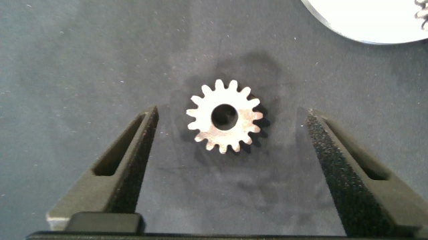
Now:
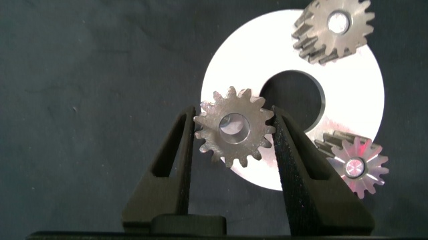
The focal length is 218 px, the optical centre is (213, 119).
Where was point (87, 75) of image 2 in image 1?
out of view
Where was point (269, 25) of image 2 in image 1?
out of view
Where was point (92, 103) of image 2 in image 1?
out of view
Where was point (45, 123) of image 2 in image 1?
out of view
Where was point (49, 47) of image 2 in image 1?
out of view
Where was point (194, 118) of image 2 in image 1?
on the gripper
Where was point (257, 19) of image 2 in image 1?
out of view
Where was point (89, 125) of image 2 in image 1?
out of view
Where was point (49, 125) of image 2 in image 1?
out of view
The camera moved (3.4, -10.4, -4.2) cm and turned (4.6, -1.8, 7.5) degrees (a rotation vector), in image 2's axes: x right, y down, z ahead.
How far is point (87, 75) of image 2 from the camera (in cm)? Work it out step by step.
In image 1: out of view, so can't triangulate
Depth by eye ≈ 17.8 cm
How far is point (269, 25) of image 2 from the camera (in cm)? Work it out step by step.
In image 1: out of view, so can't triangulate
Depth by eye ≈ 16.8 cm
